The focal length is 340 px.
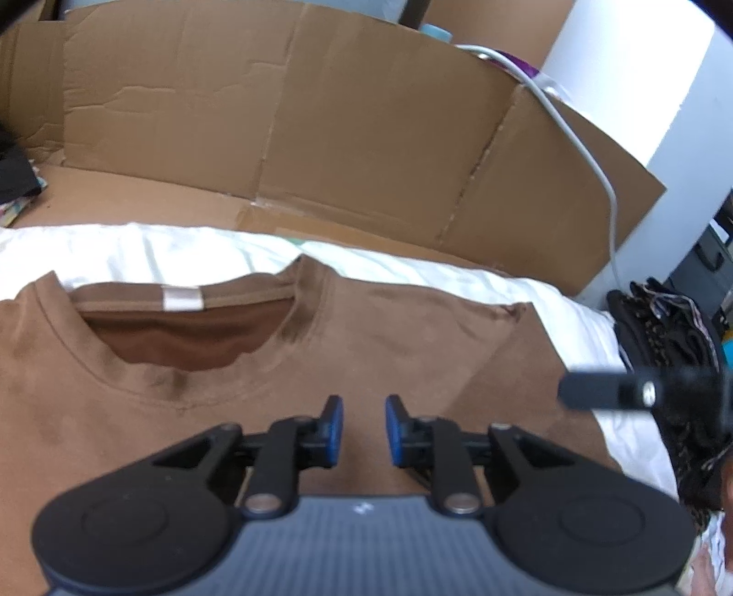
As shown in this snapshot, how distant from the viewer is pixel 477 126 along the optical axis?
0.263 m

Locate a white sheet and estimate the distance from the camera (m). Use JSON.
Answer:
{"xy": [138, 247], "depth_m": 0.197}

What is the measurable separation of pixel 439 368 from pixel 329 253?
12.4cm

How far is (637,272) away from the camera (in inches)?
14.76

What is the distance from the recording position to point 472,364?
23.2 centimetres

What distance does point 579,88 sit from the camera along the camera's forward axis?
0.344m

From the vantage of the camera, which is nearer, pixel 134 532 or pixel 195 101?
pixel 134 532

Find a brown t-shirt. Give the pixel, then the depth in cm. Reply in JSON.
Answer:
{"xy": [390, 339], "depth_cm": 22.3}

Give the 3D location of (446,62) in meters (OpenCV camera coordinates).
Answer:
(0.070, -0.223, 0.225)

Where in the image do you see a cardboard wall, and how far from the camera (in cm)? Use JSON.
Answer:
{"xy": [321, 119], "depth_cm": 26.8}

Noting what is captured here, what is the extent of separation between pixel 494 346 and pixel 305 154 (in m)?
0.240

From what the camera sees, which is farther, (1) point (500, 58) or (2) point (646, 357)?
(2) point (646, 357)

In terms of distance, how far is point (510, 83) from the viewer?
230 millimetres

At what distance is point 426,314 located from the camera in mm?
249

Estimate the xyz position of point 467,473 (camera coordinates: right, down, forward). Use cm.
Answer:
(2.3, 3.5, 7.0)

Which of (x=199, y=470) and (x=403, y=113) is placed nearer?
(x=199, y=470)

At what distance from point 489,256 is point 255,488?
0.363m

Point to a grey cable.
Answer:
(587,153)

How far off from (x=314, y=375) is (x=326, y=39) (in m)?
0.272

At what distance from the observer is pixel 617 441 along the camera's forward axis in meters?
0.241

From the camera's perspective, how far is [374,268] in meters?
0.269
